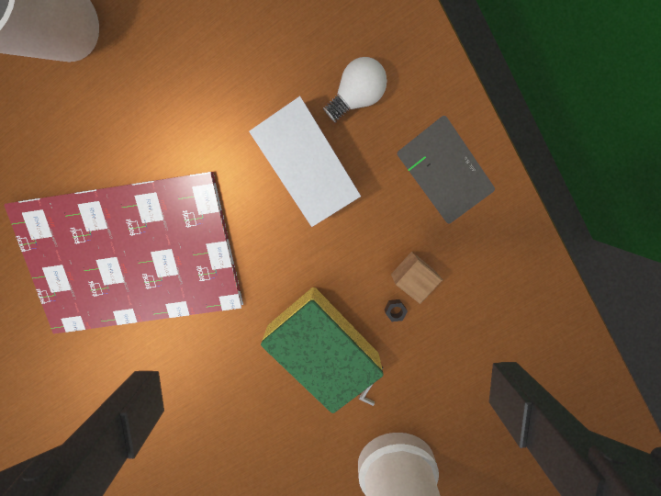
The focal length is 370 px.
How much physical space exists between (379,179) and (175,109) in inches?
7.66

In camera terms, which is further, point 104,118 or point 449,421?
point 449,421

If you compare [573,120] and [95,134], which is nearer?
[95,134]

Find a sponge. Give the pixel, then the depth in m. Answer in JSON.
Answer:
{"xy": [322, 351], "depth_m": 0.346}

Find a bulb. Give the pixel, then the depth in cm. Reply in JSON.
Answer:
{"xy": [358, 87], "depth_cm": 28.9}

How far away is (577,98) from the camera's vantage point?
766mm

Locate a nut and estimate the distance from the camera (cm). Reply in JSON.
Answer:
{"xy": [398, 315], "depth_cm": 37.2}

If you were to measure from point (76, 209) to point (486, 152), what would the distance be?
15.12 inches

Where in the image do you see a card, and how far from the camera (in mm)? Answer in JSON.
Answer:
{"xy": [445, 170], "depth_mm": 340}

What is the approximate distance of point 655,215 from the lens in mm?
758

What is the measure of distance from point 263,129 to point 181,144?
94mm

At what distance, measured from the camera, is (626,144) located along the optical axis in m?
0.716

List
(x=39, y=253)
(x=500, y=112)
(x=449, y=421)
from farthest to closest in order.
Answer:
(x=500, y=112)
(x=449, y=421)
(x=39, y=253)

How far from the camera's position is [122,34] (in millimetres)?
312

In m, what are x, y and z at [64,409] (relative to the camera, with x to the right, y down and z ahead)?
(-0.298, 0.181, 0.410)

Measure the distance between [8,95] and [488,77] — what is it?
3.188 feet

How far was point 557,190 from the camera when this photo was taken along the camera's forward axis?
1011 mm

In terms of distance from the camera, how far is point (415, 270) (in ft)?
1.094

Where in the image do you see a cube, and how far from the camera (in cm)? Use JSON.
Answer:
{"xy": [416, 277], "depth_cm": 33.5}

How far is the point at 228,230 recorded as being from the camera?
35.6cm

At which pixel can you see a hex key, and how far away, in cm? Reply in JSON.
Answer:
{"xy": [364, 393], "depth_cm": 39.8}

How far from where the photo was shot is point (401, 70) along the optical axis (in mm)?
318

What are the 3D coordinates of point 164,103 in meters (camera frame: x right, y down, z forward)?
(-0.148, -0.129, 0.326)
